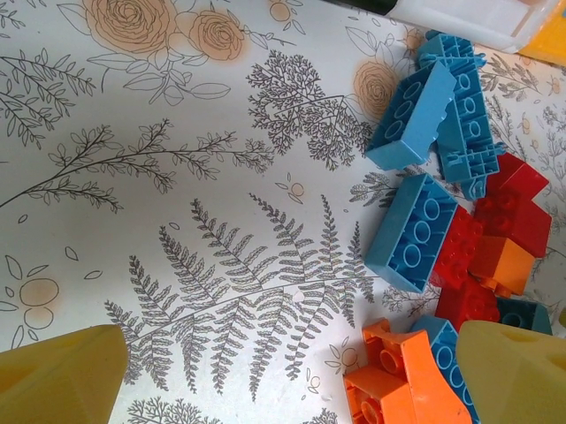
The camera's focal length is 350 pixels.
- On the image's horizontal axis, does the orange lego at (501, 262) fall left or right of the blue brick at (403, 251)?
- right
- Does the gripper undershoot the blue brick at (403, 251) with its fingertips when it advances 200 mm in its pointing direction? (Y/N)
- N
